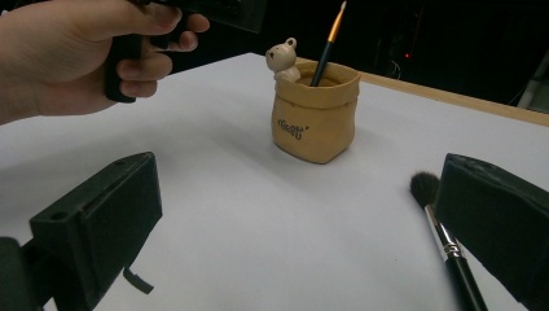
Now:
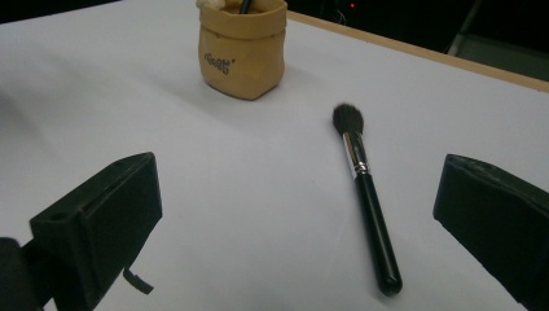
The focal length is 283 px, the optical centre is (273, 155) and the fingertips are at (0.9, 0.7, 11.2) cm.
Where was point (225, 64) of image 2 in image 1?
[299, 130]
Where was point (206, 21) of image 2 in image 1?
[282, 91]
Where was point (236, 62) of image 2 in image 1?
[309, 129]
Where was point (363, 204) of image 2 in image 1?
[459, 293]
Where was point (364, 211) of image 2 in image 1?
[462, 302]
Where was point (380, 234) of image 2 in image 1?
out of view
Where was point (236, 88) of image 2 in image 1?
[307, 153]
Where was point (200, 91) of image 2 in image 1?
[271, 153]
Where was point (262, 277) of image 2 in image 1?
out of view
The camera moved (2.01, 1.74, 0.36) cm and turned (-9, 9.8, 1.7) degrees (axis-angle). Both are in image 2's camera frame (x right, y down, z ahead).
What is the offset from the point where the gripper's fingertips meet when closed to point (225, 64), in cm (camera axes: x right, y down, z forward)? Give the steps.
In image 1: (299, 130)
Lens distortion: small
Without the rotation = (299, 130) rotated by (9, -9.8, -1.7) degrees = (249, 84)
Parallax in x = 249 - 225 = 24 px
Pixels from centre = 249 - 273 = -24 px
Depth = (focal length × move right - pixels from centre × move ahead) / parallax = (283 × 2.01 - (-24) × 0.36) / 24 = (568.83 - (-8.64)) / 24 = 577.47 / 24 = 24.1 cm
Right of the camera = (x - centre x) × depth / focal length = (225 - 273) × 24.1 / 283 = -4.1 cm
Down from the camera = (y - centre y) × depth / focal length = (64 - 155) × 24.1 / 283 = -7.7 cm
Offset = (right, down, depth) - fingertips = (-4.1, -7.7, 24.1) - (0.9, 0.7, 11.2) = (-5.0, -8.4, 12.9) cm
Would the fingertips close on that exact spot? no
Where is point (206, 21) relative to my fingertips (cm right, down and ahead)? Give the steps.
In image 1: (282, 91)
Lens distortion: small
Without the rotation = (282, 91) rotated by (9, -9.8, -1.7) degrees = (230, 42)
Parallax in x = 230 - 206 = 24 px
Pixels from centre = 230 - 273 = -43 px
Depth = (focal length × move right - pixels from centre × move ahead) / parallax = (283 × 2.01 - (-43) × 0.36) / 24 = (568.83 - (-15.48)) / 24 = 584.31 / 24 = 24.3 cm
Right of the camera = (x - centre x) × depth / focal length = (206 - 273) × 24.3 / 283 = -5.8 cm
Down from the camera = (y - centre y) × depth / focal length = (21 - 155) × 24.3 / 283 = -11.5 cm
Offset = (right, down, depth) - fingertips = (-5.8, -11.5, 24.3) - (0.9, 0.7, 11.2) = (-6.7, -12.2, 13.1) cm
Would the fingertips close on that exact spot? no
